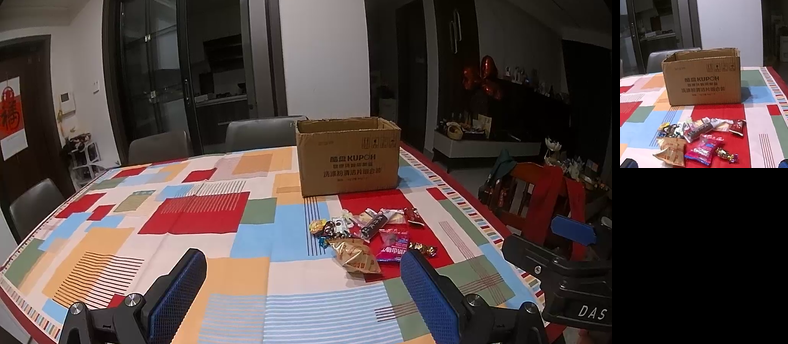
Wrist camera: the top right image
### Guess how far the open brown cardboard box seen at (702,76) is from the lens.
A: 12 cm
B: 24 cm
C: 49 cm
C

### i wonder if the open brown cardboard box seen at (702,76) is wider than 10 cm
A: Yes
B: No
A

